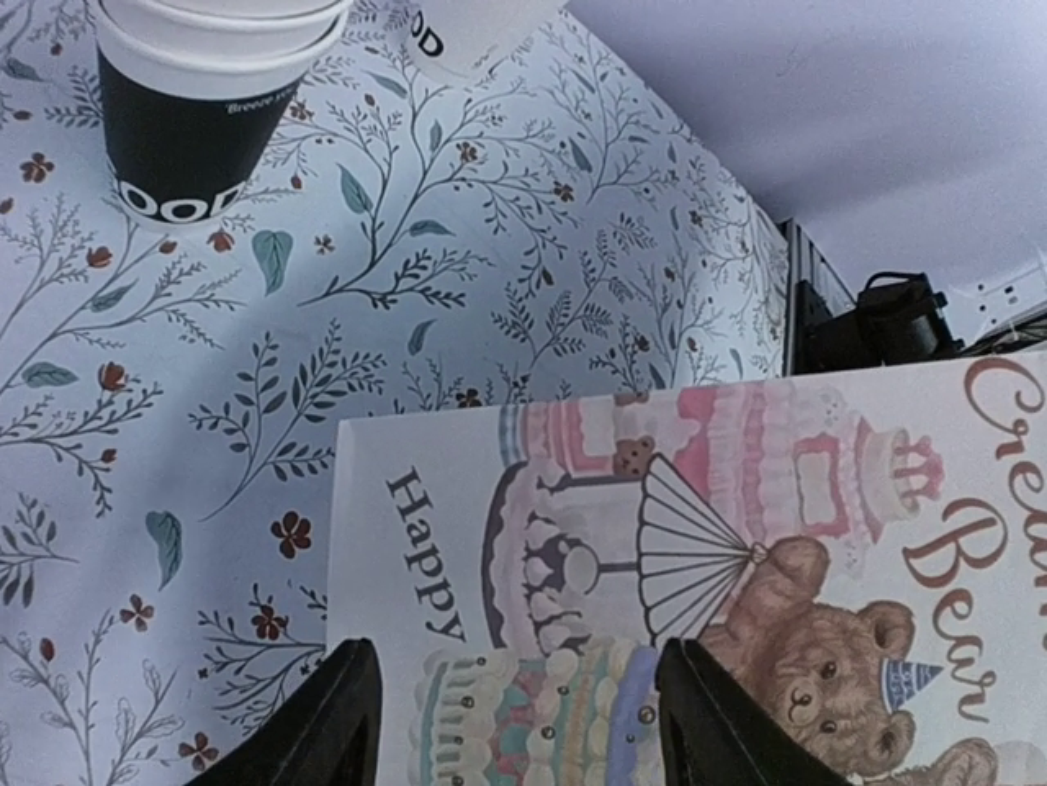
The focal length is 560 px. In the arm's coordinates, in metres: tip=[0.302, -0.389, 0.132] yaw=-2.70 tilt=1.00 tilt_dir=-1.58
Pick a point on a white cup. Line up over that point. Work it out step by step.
White cup: pixel (169, 28)
Spot straight below the gripper: (329, 633)
Error right in the picture ≈ -0.103 m
Error up in the picture ≈ 0.136 m
Picture right, in the arm's axes = (cos(yaw), sin(yaw)) = (cos(-2.70), sin(-2.70)) = (-0.904, -0.427)
Picture up, in the arm's axes = (-sin(yaw), cos(yaw)) = (0.427, -0.904)
Move = error right × picture right + error up × picture up = -0.103 × (-0.904, -0.427) + 0.136 × (0.427, -0.904) = (0.151, -0.079) m
Goal = tip + move = (0.302, -0.389) + (0.151, -0.079) = (0.453, -0.468) m
Distance to move = √(0.151² + (-0.079)²) = 0.170 m
Lined up before the move (within 0.02 m)? 0.170 ≥ 0.02, so no
